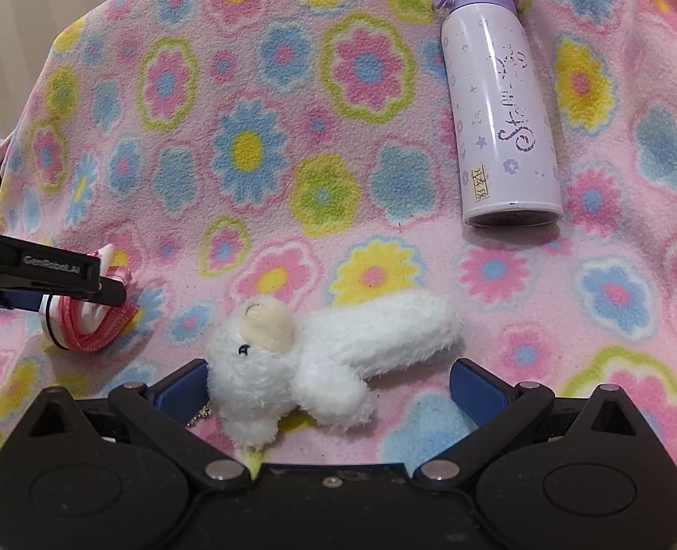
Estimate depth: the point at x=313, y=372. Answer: roughly 11.5 cm
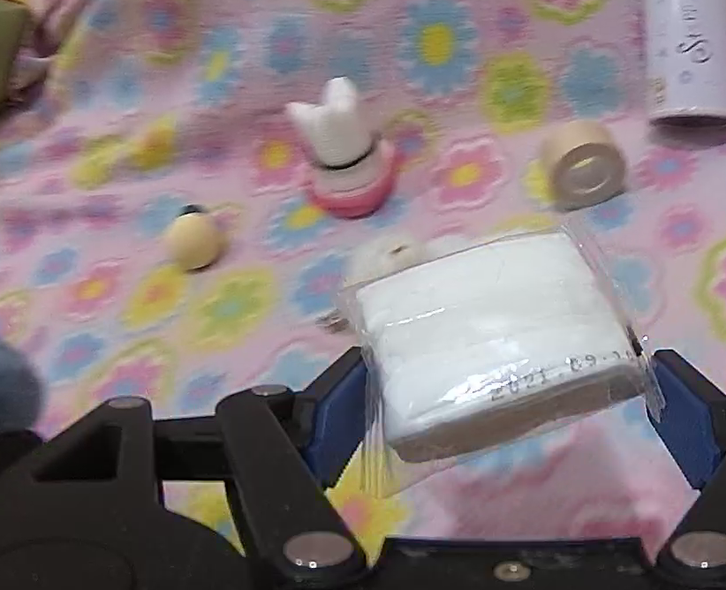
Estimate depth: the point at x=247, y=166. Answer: roughly 51.7 cm
